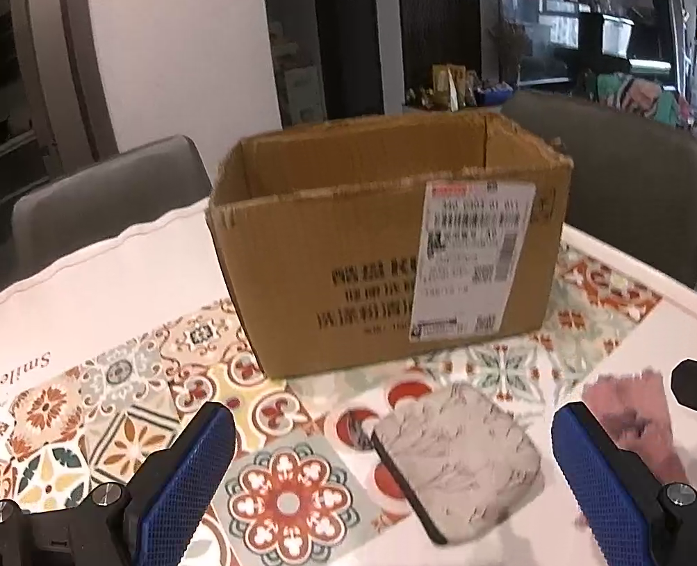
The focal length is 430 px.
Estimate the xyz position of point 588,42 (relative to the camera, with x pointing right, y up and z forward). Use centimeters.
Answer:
(203.3, 213.3, 286.6)

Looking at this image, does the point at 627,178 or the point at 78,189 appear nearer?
the point at 627,178

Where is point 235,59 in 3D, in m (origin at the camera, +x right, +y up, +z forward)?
(-0.401, 0.761, 1.290)

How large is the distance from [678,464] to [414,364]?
0.207m

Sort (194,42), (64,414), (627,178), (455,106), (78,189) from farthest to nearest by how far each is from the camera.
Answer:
(455,106) → (194,42) → (78,189) → (627,178) → (64,414)

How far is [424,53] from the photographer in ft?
7.988

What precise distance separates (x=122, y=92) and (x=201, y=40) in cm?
30.9

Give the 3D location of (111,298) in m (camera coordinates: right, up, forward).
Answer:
(-0.289, -0.017, 0.463)

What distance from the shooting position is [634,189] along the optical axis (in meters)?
0.443

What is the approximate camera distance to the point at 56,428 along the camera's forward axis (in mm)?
304

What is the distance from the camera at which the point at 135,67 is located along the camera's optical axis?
1.132m

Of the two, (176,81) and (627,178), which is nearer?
(627,178)

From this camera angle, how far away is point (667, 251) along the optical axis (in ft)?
1.342

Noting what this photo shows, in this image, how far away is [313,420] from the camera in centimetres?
29.5

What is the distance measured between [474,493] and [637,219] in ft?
1.372

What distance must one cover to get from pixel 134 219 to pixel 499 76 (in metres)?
2.776

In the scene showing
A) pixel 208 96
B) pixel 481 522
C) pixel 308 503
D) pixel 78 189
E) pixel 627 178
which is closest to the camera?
pixel 481 522

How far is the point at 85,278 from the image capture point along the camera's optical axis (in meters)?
0.517

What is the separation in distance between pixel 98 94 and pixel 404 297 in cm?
134.2

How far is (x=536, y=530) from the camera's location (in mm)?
200

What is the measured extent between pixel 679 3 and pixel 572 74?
1949mm

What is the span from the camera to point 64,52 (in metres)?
1.037

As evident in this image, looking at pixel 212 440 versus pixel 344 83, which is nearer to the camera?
pixel 212 440
